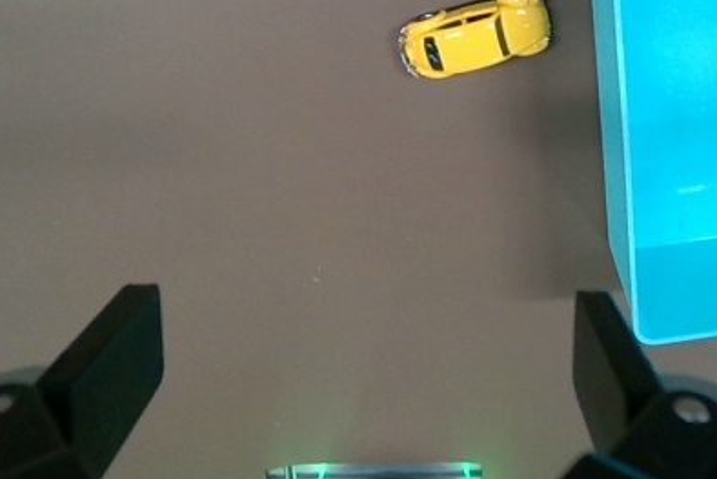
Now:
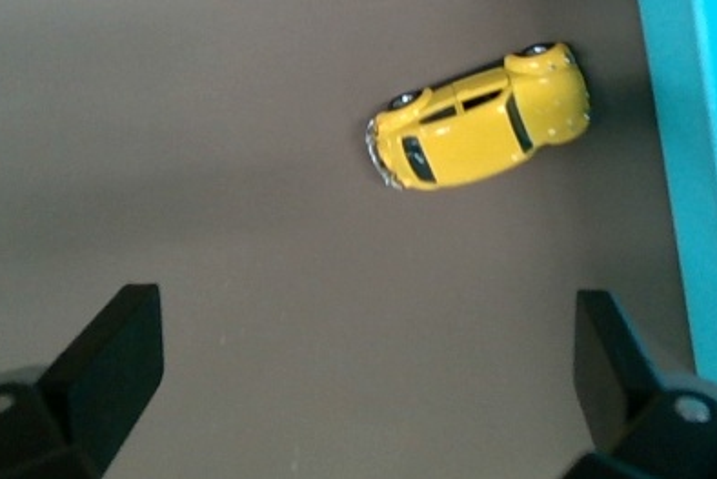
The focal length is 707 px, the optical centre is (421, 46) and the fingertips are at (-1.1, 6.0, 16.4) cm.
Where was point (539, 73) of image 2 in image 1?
[518, 6]
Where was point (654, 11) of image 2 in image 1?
out of view
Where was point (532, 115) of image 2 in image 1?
[511, 33]
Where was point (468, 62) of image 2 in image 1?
out of view
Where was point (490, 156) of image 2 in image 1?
[481, 57]
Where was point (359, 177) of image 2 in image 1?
[389, 66]
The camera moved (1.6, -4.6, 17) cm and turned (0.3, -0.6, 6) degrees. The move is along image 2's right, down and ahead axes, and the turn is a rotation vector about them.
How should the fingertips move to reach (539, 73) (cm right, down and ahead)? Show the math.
Match in image 1: (518, 6)
Lens distortion: small
Corrected for the turn = (518, 6) rotated by (-0.3, 0.6, -6) degrees = (521, -1)
Shift in y = -1 − 73 = -74 px
Pixels from centre = -1 − 46 = -47 px
Depth = (focal length × move down − pixels from centre × move ahead) / shift = (707 × (-4.6) − (-47) × 17) / (-74) = (-3252.2 − (-799)) / (-74) = -2453.2 / (-74) = 33.2 cm
Right of the camera = (x − centre x) × depth / focal length = (539 − 421) × 33.2 / 707 = 5.5 cm
Down from the camera = (y − centre y) × depth / focal length = (73 − 46) × 33.2 / 707 = 1.3 cm
From the fingertips = (right, down, depth) − fingertips = (5.5, 1.3, 33.2) − (-1.1, 6.0, 16.4) = (6.6, -4.7, 16.8) cm
Would closing now pinch that exact spot? no
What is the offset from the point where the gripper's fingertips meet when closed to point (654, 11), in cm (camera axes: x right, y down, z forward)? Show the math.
Match in image 1: out of view, so can't triangulate
Estimated depth ≈ 30.8 cm
Right of the camera = (x − centre x) × depth / focal length = (654 − 421) × 30.8 / 707 = 10.2 cm
Down from the camera = (y − centre y) × depth / focal length = (11 − 46) × 30.8 / 707 = -1.5 cm
From the fingertips = (right, down, depth) − fingertips = (10.2, -1.5, 30.8) − (-1.1, 6.0, 16.4) = (11.3, -7.5, 14.4) cm
Would closing now pinch that exact spot? no
